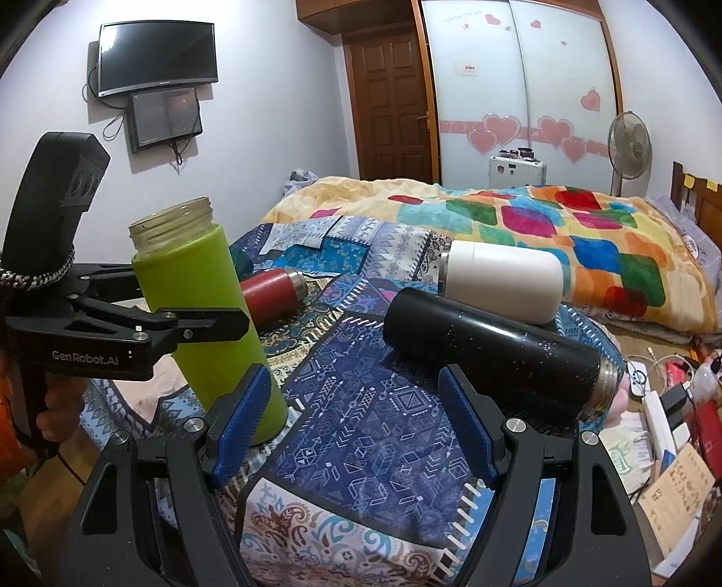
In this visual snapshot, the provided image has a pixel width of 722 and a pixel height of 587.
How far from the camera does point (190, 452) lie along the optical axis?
5.9 centimetres

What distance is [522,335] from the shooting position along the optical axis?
7.09 inches

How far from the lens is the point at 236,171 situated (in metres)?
1.460

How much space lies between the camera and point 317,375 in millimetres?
256

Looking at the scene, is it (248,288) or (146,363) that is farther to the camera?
(248,288)

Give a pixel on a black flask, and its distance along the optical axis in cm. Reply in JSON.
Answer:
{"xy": [497, 347], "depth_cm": 18.5}

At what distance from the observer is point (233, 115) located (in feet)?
4.318

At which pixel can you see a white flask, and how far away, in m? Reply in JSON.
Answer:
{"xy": [501, 279], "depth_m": 0.252}

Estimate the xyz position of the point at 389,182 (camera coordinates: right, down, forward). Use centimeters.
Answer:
(14.2, -45.2, 100.7)

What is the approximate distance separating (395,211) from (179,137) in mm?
1158

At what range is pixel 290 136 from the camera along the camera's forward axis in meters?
1.840

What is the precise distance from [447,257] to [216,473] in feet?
0.917

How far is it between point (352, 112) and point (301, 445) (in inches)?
118.93

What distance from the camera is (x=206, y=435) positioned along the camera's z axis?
0.224 feet

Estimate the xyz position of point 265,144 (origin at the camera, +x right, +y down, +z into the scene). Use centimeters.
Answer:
(-59.6, -106.1, 162.9)

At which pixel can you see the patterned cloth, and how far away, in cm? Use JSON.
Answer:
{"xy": [383, 415], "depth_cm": 20.9}

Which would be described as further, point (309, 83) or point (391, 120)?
point (391, 120)

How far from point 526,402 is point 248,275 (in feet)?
1.314

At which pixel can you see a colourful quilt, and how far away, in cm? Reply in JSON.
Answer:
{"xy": [564, 230], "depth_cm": 59.0}

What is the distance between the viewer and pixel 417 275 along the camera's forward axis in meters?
0.564
